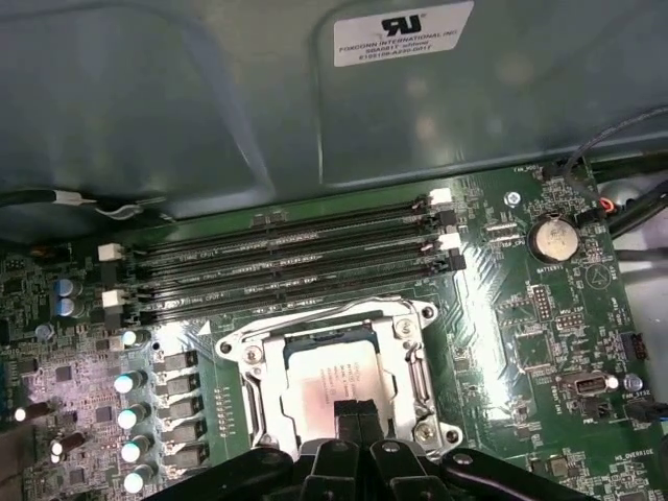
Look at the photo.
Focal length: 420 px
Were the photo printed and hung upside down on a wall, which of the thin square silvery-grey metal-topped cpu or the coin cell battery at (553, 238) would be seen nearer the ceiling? the thin square silvery-grey metal-topped cpu
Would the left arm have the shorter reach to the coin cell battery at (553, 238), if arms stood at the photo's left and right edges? no
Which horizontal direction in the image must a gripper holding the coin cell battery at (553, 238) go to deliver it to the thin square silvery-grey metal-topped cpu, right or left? left
